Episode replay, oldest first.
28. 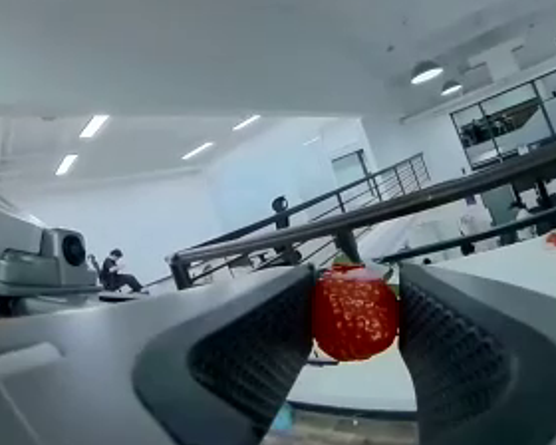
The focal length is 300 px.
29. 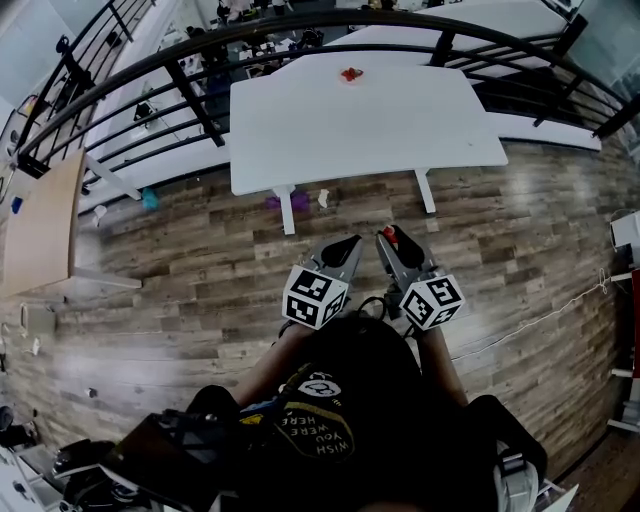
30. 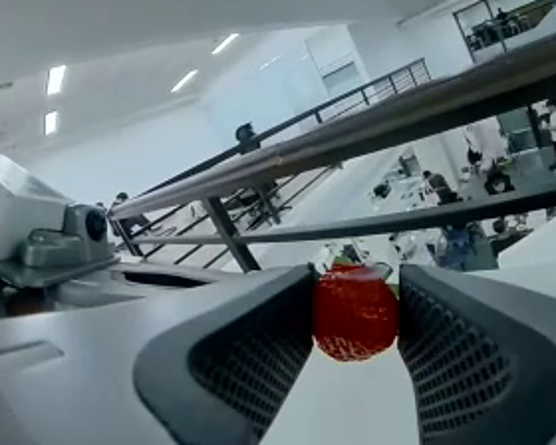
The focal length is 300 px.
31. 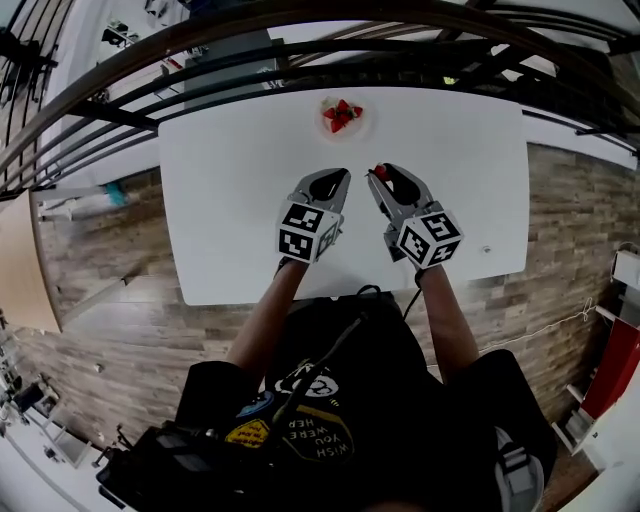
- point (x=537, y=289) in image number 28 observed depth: 0.6 m
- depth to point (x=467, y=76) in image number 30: 0.3 m
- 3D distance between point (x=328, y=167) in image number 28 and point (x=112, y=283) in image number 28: 5.3 m
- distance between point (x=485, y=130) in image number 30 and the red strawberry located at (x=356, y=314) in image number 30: 7.7 m
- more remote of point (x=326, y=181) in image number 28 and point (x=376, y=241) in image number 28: point (x=326, y=181) in image number 28
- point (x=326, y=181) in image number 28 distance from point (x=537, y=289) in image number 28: 6.1 m
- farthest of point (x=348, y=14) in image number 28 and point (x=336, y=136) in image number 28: point (x=336, y=136) in image number 28
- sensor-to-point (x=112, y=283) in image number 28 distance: 6.6 m
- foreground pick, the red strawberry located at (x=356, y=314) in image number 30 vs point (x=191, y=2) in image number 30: the red strawberry located at (x=356, y=314) in image number 30
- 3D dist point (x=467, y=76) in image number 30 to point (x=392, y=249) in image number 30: 4.6 m
